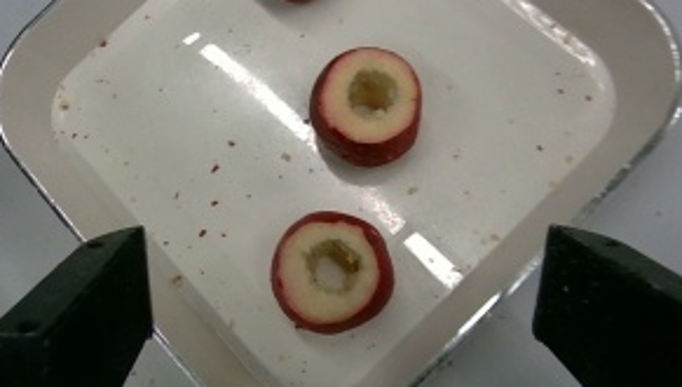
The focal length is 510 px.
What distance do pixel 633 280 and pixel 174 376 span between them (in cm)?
11.6

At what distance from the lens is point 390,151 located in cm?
13.3

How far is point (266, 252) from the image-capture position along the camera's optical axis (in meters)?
0.144

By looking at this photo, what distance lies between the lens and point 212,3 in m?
0.166

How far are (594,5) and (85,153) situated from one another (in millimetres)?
155

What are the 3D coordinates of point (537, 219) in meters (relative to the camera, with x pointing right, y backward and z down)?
(0.051, -0.139, 0.007)

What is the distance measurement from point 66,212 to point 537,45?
0.468 ft

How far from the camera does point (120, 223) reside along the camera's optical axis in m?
0.148

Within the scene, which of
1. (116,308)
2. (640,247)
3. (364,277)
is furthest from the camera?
(640,247)

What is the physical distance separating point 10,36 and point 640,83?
0.198 meters

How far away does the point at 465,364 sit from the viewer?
5.40 inches

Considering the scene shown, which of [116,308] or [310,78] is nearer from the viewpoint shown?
[116,308]

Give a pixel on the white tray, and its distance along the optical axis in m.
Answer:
(549,31), 0.157 m

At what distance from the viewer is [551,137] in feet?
0.488

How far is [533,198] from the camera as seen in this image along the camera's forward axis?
14.5cm

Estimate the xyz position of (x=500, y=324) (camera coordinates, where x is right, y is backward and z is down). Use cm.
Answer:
(4.2, -13.9, 3.5)

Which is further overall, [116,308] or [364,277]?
[364,277]

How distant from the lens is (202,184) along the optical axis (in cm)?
15.0
